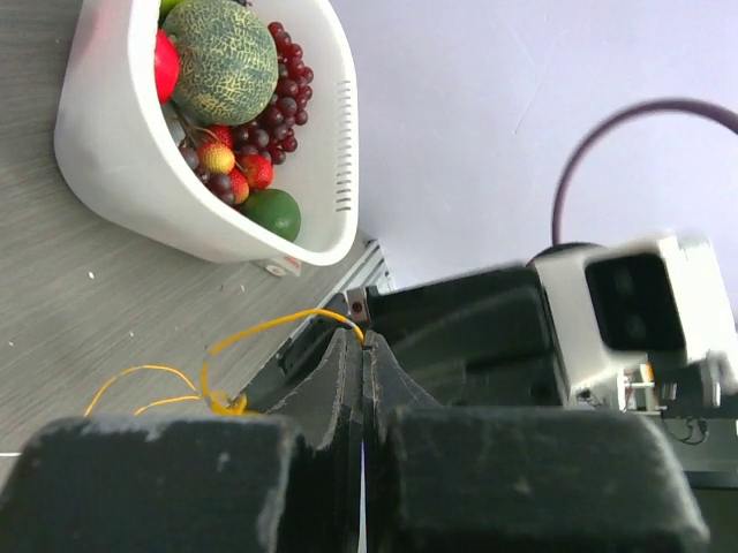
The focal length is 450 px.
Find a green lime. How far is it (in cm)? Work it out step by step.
Pixel: (270, 207)
Edges: (250, 196), (300, 224)
Size in the image = √((300 − 250)² + (224 − 196)²) = 57 px
Actual size ≈ 6.0 cm
Distance from the camera = focal length × actual size ÷ size in the image = 450 × 6.0 ÷ 57 = 47.4 cm
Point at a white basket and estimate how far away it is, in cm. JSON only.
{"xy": [121, 164], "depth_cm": 32.0}
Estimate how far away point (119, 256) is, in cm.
40.4
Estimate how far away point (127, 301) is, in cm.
40.4
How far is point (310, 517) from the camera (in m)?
0.050
